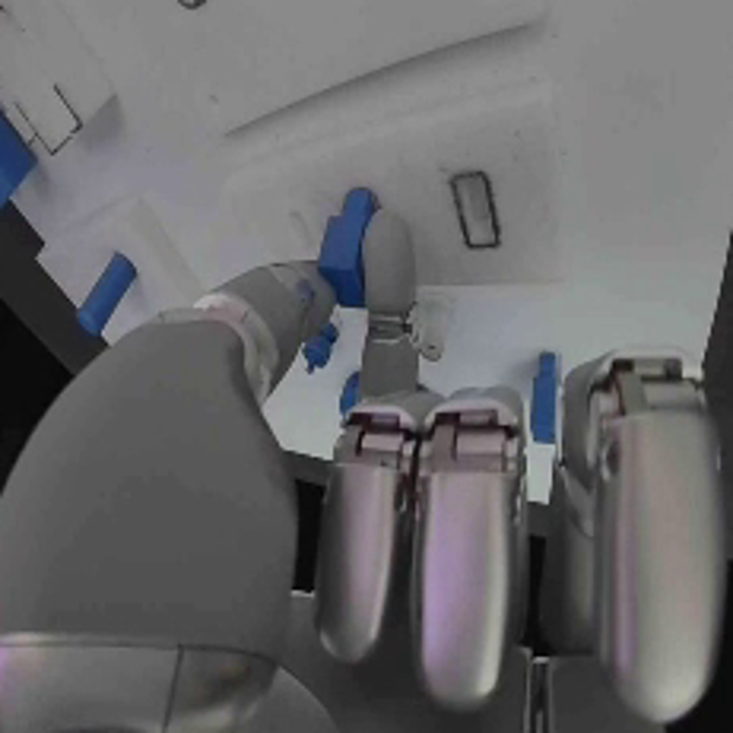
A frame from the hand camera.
So how far away from us is the surface at (350, 166) in this picture?
Answer:
about 0.127 m
The surface at (52, 160) is how far from the camera?
Answer:
about 0.179 m
Tell me the distance from the viewpoint to the surface at (661, 179).
Answer:
about 0.101 m
Distance of the surface at (328, 4) from the lens?
Answer:
about 0.093 m
Which sits further from the lens, the surface at (61, 255) or the surface at (455, 125)?
Answer:
the surface at (61, 255)
From the surface at (328, 4), how far is the surface at (52, 160)?
Answer:
about 0.179 m
distance camera the surface at (223, 201)
Answer:
about 0.165 m
How far off is the surface at (61, 255) from the surface at (223, 201)?
Answer:
about 0.140 m
